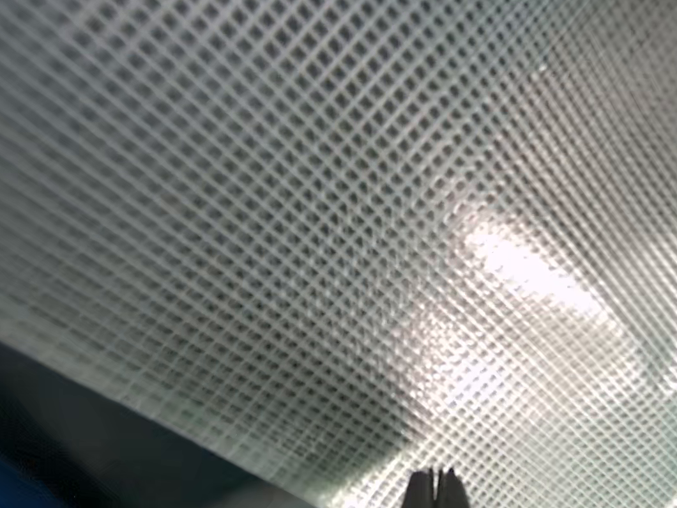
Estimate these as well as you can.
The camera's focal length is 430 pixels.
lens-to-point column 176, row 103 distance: 80mm
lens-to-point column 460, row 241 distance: 90mm
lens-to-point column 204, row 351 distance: 94mm
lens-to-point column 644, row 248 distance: 91mm
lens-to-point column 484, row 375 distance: 101mm
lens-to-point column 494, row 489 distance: 111mm
